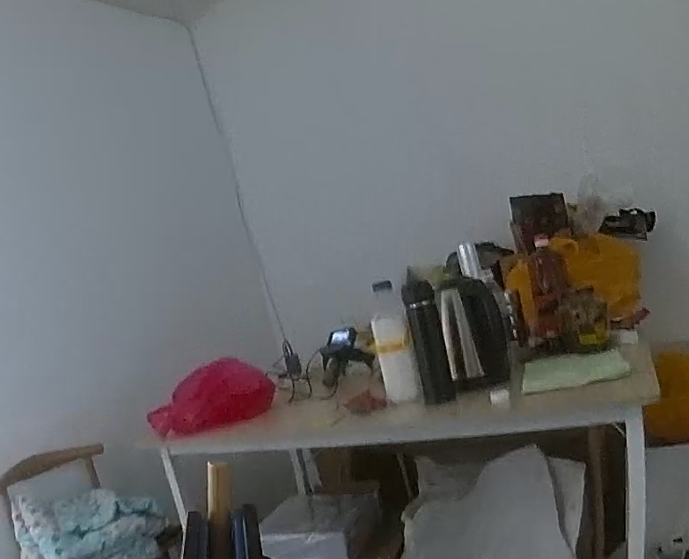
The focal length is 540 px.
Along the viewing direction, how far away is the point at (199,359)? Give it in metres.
2.158
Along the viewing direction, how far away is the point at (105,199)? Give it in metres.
1.971
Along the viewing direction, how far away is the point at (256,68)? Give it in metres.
2.616
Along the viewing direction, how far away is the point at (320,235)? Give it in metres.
2.498
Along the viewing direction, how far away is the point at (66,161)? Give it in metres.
1.859
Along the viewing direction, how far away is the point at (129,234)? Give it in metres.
2.029
